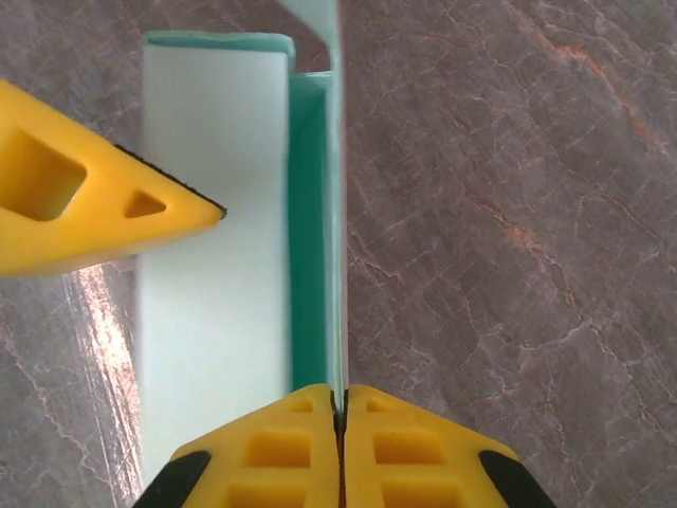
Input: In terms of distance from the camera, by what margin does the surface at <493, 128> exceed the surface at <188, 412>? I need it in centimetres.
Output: 12.3
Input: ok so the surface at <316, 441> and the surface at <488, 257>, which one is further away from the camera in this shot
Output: surface at <488, 257>
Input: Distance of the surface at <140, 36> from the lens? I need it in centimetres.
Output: 21.9
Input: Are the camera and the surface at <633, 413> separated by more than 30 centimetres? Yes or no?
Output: No
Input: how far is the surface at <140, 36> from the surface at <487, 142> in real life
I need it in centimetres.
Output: 19.8
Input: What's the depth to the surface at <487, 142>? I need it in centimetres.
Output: 23.2
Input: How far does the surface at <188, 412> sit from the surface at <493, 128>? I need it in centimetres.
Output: 20.9
